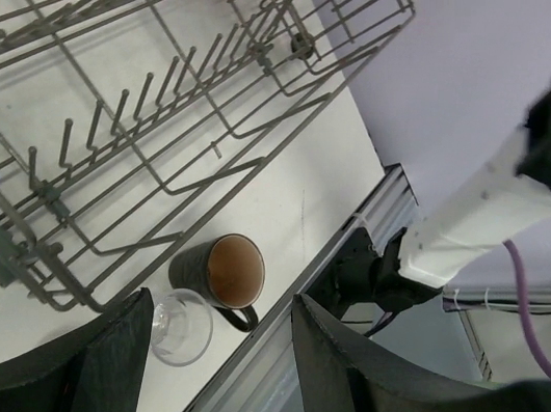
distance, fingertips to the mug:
27.3 centimeters.
